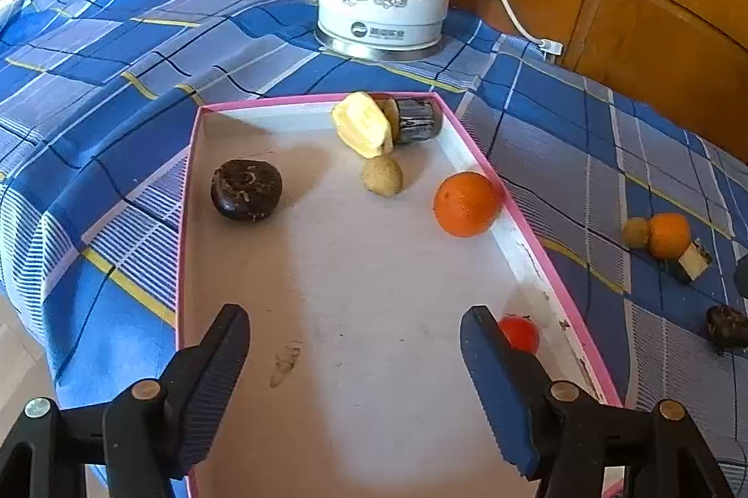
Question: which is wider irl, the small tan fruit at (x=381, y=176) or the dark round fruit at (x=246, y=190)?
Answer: the dark round fruit

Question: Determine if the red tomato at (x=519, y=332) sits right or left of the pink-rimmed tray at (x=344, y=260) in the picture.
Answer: right

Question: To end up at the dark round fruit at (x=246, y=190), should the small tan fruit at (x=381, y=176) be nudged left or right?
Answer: left

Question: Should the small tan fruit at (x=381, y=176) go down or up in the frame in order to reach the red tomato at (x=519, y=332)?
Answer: down

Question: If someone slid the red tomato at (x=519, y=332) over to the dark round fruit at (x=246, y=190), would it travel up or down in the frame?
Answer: up

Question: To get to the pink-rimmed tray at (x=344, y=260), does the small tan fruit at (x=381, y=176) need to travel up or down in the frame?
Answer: down

